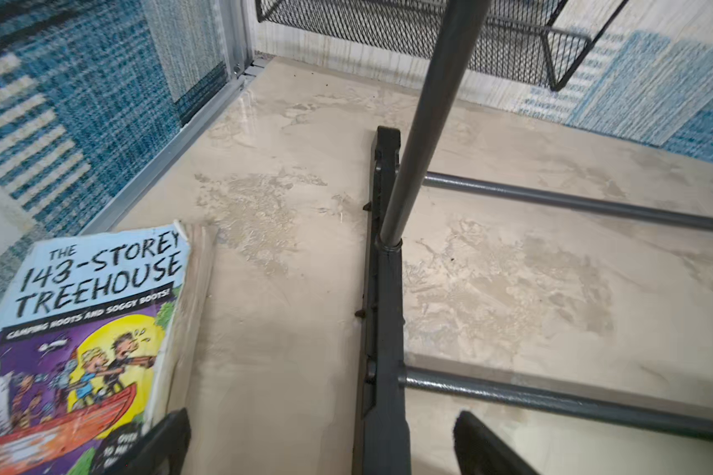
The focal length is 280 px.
If the gripper moves 0.1 metres in the direction it points, is it still short of the worn paperback at x=80, y=329, or not? Write 1 for yes and 0 for no.
Answer:
0
Is the gripper to the left of the worn paperback at x=80, y=329 in the image? Write 1 for yes and 0 for no.
Answer:
0
